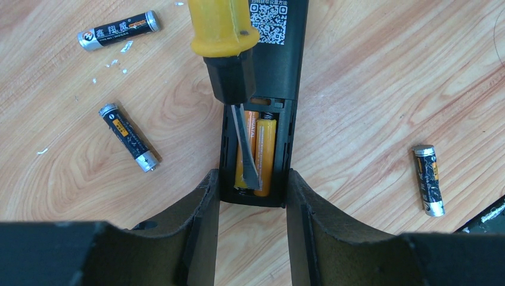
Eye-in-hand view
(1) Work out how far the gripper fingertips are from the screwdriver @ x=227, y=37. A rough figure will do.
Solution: It's 10 cm.
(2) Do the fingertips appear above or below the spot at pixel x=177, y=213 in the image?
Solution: In the image, the fingertips are above the spot at pixel x=177, y=213.
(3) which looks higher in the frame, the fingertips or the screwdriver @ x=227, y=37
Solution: In the frame, the screwdriver @ x=227, y=37 appears higher than the fingertips.
